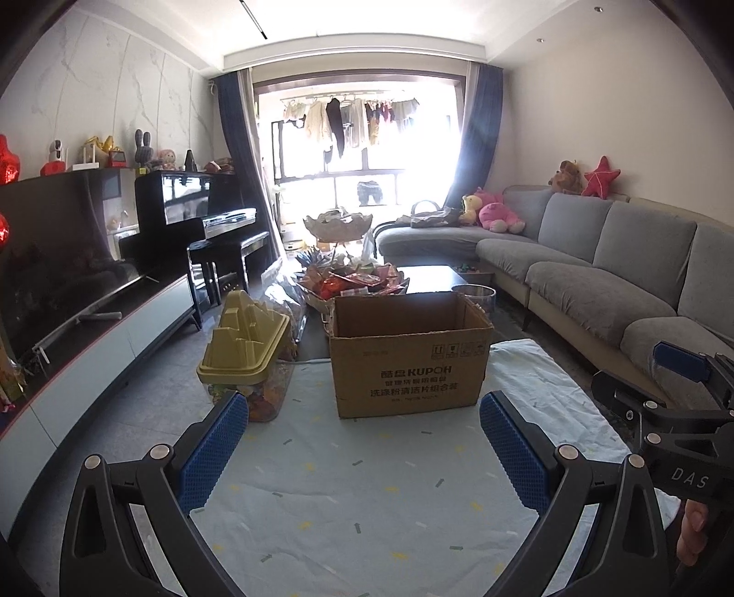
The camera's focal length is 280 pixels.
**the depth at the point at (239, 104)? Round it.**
The point at (239, 104) sits 2.0 meters from the camera.

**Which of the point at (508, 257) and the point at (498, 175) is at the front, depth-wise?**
In the depth comparison of the point at (508, 257) and the point at (498, 175), the closer one is the point at (508, 257).

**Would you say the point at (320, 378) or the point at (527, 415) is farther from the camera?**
Seen from the camera, of the point at (320, 378) and the point at (527, 415) the further one is the point at (320, 378).

